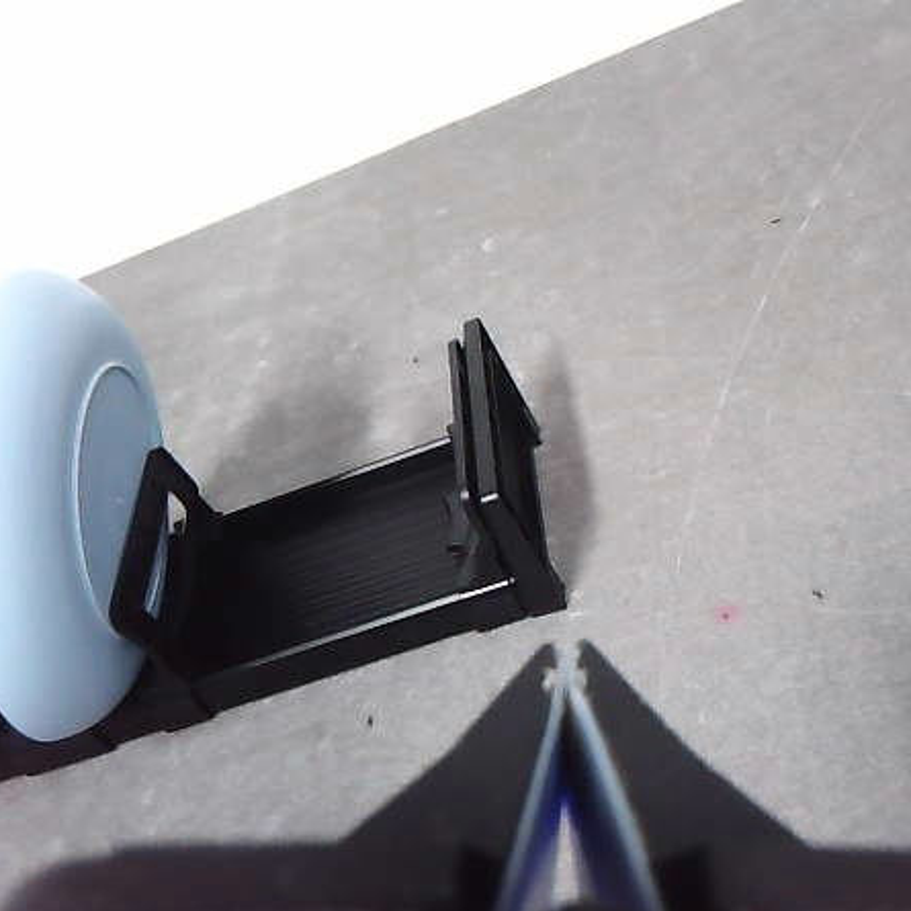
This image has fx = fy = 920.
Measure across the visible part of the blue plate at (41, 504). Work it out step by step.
True span: about 18.1 cm
Opposite edges: (25, 736), (68, 277)
Apparent span = sqrt((68 - 25)^2 + (736 - 277)^2) = 461 px
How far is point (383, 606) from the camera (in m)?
0.430
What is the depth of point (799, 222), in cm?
51.7
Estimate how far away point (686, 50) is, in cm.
69.9
